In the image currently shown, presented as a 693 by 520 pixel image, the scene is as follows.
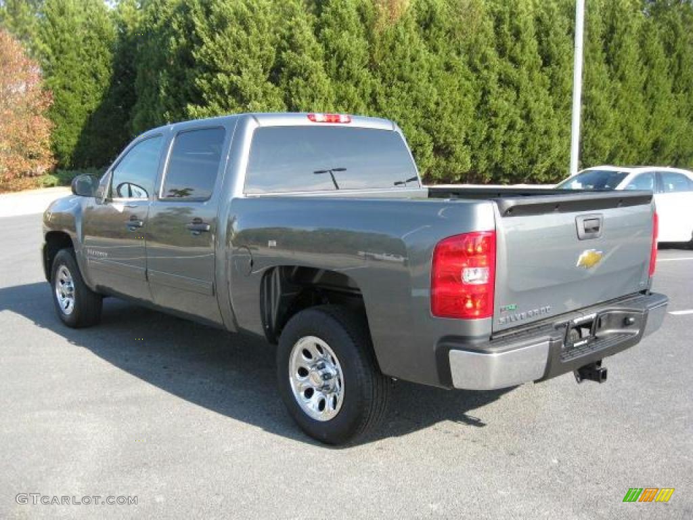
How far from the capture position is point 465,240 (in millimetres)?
3252

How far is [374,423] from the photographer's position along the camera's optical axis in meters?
3.86

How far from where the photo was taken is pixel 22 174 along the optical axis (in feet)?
86.9

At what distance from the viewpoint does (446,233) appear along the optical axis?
3.29 metres

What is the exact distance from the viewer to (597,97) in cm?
2403

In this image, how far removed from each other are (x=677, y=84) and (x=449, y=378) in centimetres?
2732

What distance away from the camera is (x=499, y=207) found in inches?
130

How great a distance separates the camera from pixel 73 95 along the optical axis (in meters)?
27.7

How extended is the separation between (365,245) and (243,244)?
3.47ft

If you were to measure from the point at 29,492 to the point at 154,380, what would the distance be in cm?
172

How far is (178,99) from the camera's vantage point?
21938 mm

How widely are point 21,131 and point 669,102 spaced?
24.3 meters

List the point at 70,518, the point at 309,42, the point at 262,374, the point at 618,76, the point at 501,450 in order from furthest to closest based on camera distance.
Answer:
1. the point at 618,76
2. the point at 309,42
3. the point at 262,374
4. the point at 501,450
5. the point at 70,518

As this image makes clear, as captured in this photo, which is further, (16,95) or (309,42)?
(16,95)

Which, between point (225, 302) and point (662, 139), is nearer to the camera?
point (225, 302)

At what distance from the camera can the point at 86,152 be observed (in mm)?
28578

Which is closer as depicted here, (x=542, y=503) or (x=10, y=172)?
(x=542, y=503)

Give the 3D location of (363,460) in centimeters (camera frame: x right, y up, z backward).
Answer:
(10, -112, -382)

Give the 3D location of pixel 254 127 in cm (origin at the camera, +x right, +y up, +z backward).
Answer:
(-63, 91, -468)

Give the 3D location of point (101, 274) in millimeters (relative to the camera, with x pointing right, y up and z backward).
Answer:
(-2163, -128, -6023)

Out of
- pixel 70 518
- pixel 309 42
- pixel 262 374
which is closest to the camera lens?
pixel 70 518

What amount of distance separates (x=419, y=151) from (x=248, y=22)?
6688mm

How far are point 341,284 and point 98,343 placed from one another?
10.5 feet
